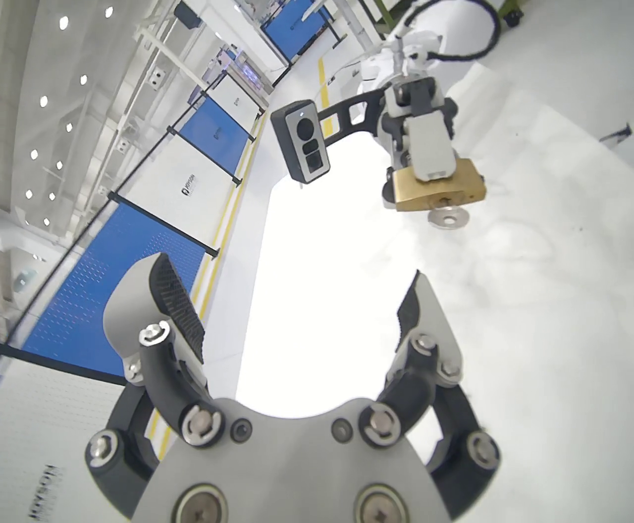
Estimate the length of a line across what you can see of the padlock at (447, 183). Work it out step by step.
Physical span ≈ 4.6 cm
Opposite edges: (395, 192), (482, 177)
Span in pixels = √((482 − 395)² + (192 − 177)²) = 88 px
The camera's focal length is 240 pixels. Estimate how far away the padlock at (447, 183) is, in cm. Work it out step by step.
Depth = focal length × physical span ÷ span in pixels = 240 × 4.6 ÷ 88 = 12.5 cm
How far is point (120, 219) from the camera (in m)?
2.082
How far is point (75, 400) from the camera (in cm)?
140.1
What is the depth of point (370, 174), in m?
0.474
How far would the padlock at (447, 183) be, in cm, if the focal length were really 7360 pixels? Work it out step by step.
Depth = focal length × physical span ÷ span in pixels = 7360 × 4.6 ÷ 88 = 384.7 cm
